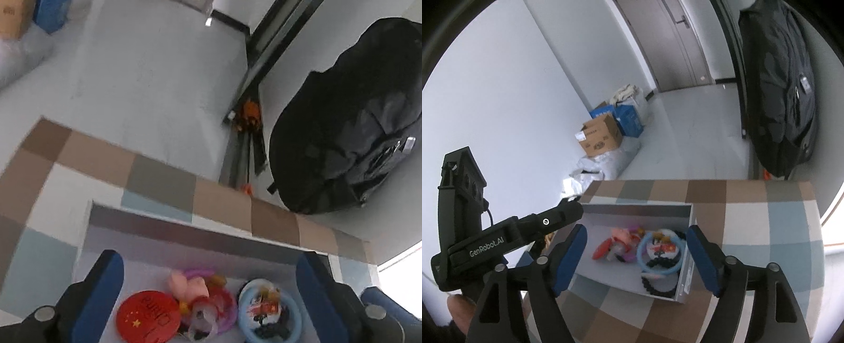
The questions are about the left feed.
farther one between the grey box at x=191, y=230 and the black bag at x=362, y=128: black bag
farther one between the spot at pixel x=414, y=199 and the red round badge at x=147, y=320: spot at pixel x=414, y=199
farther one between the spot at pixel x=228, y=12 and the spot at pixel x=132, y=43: spot at pixel x=228, y=12
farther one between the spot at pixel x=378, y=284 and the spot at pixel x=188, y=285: spot at pixel x=378, y=284
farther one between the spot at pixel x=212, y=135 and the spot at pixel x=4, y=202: spot at pixel x=212, y=135
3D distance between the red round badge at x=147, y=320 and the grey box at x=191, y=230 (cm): 6.3
